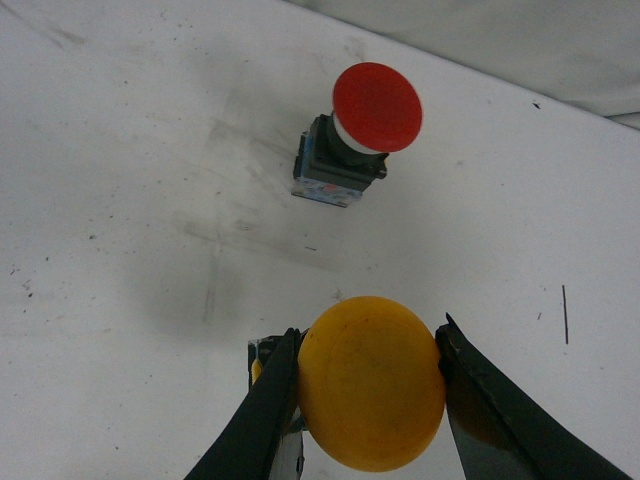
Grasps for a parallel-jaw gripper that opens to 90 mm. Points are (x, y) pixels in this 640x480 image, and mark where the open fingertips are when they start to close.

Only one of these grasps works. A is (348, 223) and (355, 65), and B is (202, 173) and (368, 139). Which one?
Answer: A

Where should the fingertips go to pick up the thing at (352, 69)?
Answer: [[282, 137], [410, 172]]

